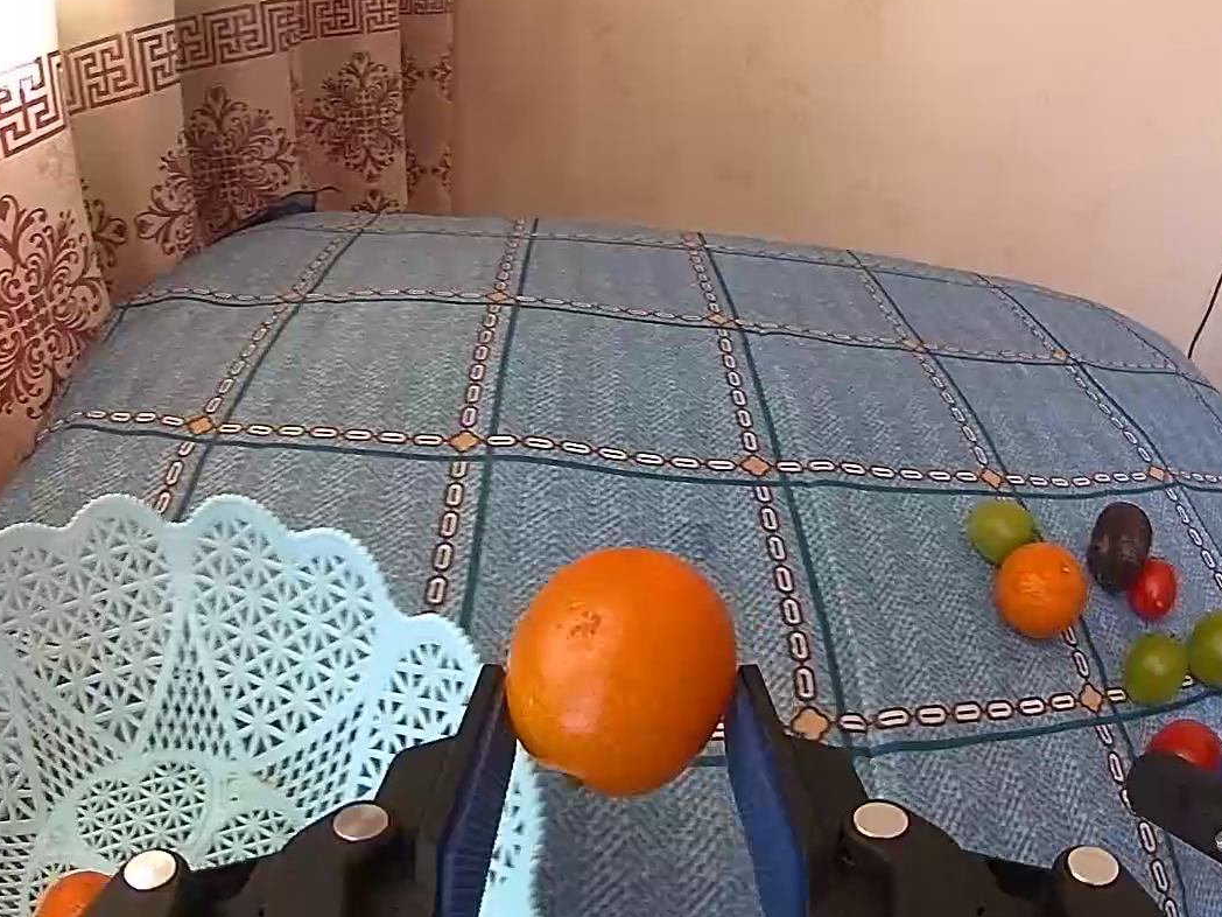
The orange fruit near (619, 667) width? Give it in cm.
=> 3.4 cm
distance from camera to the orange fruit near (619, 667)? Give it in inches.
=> 3.9 in
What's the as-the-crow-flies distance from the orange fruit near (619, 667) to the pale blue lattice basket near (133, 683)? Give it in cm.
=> 17.8 cm
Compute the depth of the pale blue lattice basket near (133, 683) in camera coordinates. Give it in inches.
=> 7.3 in
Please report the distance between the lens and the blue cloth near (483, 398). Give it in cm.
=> 32.6 cm
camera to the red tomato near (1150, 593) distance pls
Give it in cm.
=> 25.6 cm
